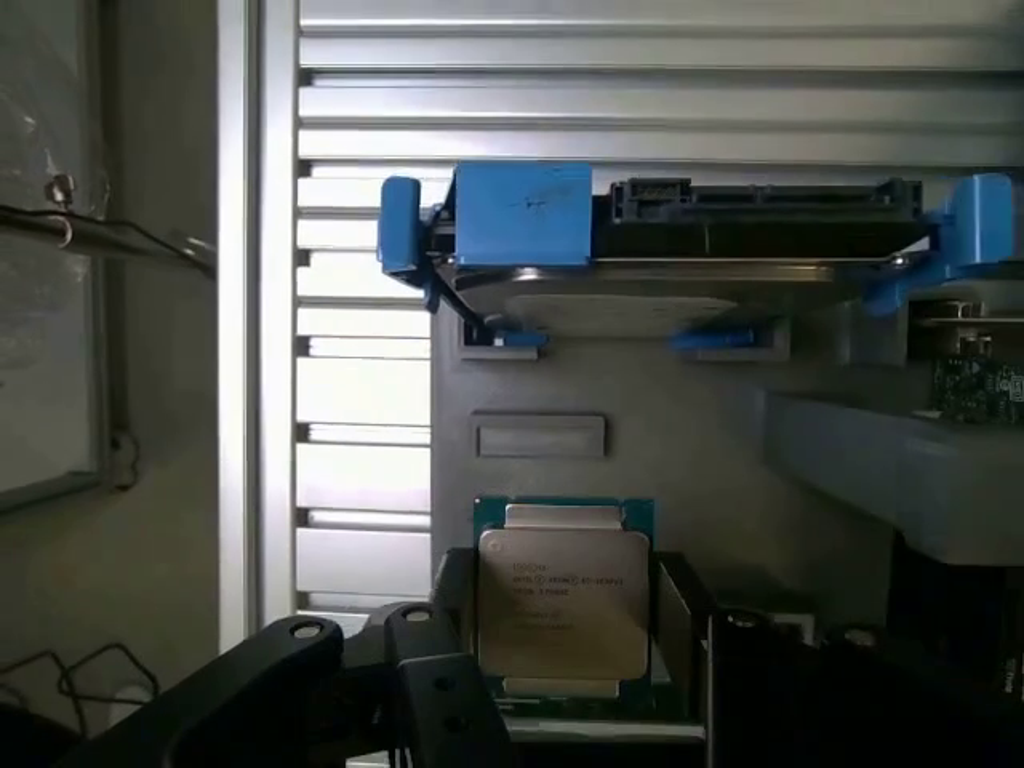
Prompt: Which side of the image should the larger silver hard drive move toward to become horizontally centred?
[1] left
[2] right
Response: [1]

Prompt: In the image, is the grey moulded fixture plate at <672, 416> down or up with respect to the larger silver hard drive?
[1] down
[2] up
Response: [1]

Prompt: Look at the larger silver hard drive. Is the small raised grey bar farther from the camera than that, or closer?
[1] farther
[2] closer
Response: [1]

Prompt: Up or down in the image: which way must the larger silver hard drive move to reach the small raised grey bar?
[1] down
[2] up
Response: [1]

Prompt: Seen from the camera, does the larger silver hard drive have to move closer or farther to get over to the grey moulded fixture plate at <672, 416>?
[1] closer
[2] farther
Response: [2]

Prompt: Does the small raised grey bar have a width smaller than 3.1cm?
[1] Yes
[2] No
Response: [1]

